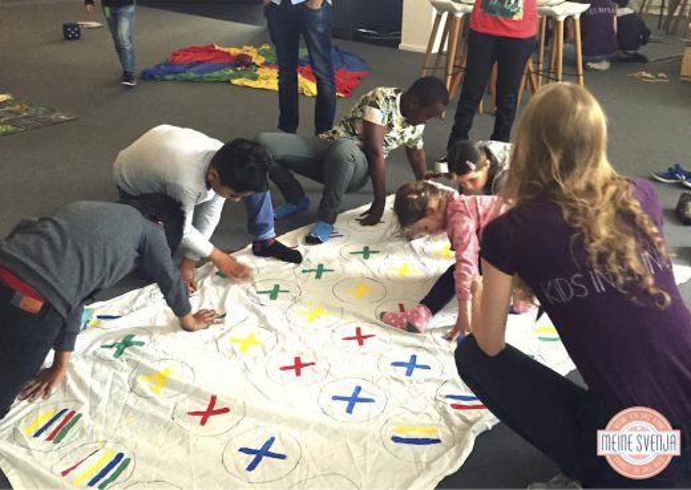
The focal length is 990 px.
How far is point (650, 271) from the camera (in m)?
2.224
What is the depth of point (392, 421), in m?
2.774
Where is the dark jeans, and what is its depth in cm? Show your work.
Position in the image: (557, 414)
Opposite edges: (456, 353), (685, 486)
Apparent span = sqrt((685 - 456)^2 + (486 - 353)^2) = 265 px
Actual span: about 65.3 cm
Distance = focal length * actual span / apparent span = 990 * 65.3 / 265 = 244.0 cm
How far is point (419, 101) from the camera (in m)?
3.571
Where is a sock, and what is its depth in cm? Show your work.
Position in the image: (408, 319)
Opposite edges: (382, 320), (431, 316)
Apparent span = sqrt((431 - 382)^2 + (320 - 316)^2) = 49 px
Actual span: about 15.6 cm
Distance = focal length * actual span / apparent span = 990 * 15.6 / 49 = 315.2 cm
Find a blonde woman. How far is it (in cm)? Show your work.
Position in the image: (580, 295)
Opposite edges: (556, 84), (599, 486)
Apparent span = sqrt((599 - 556)^2 + (486 - 84)^2) = 404 px
Actual span: about 91.6 cm
Distance = focal length * actual span / apparent span = 990 * 91.6 / 404 = 224.5 cm
